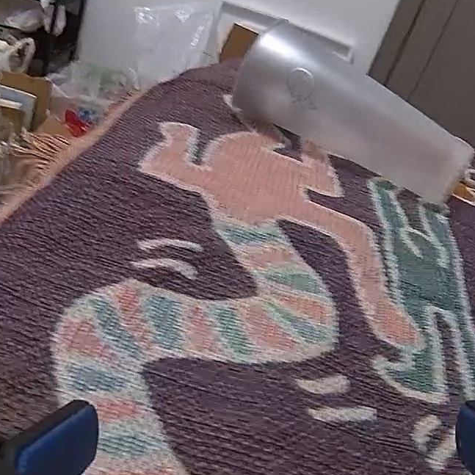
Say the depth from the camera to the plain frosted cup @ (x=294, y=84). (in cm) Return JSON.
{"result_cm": 39.0}
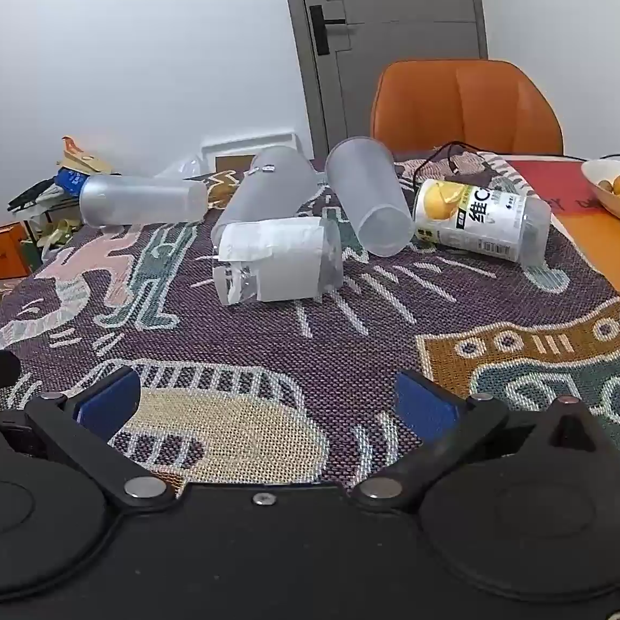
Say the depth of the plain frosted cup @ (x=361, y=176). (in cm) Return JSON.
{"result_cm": 39.6}
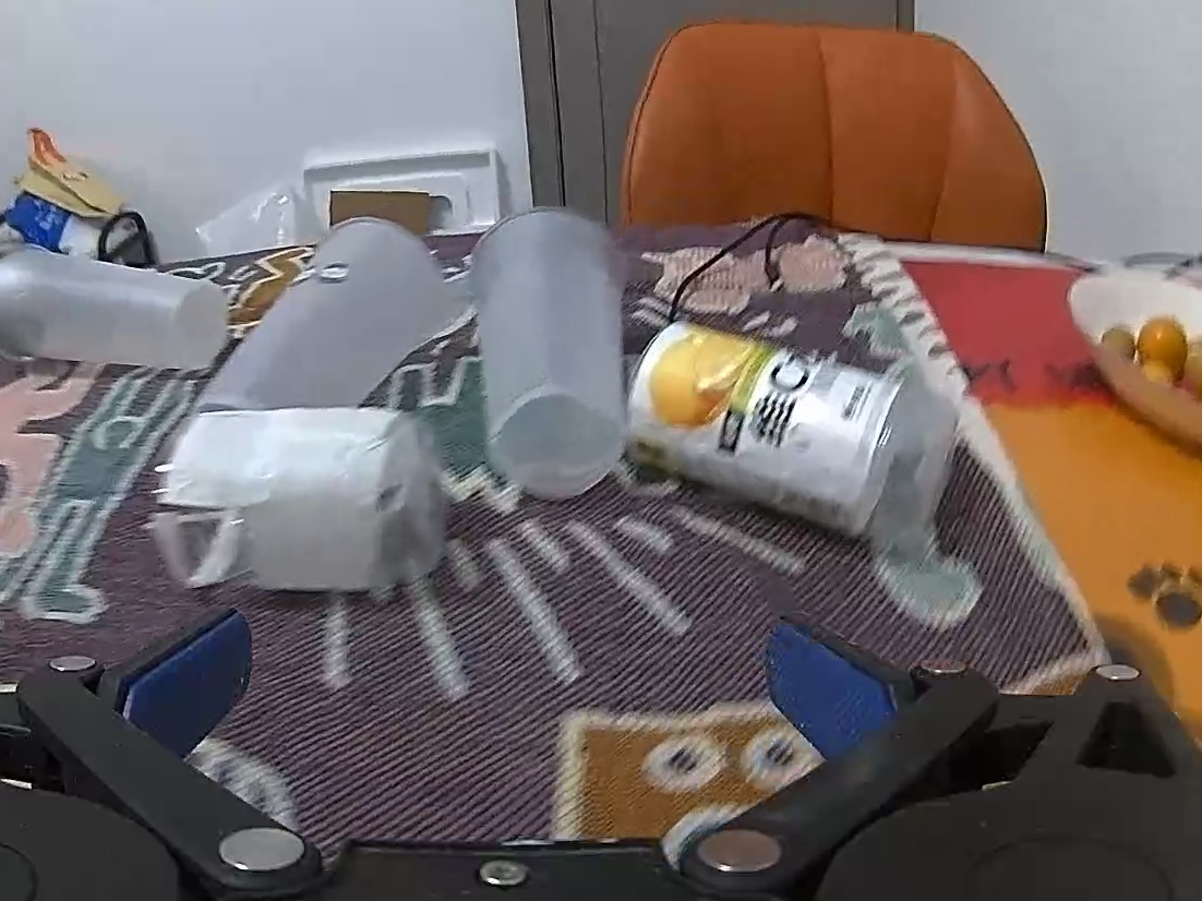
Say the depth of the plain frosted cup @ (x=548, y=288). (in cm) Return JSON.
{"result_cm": 37.6}
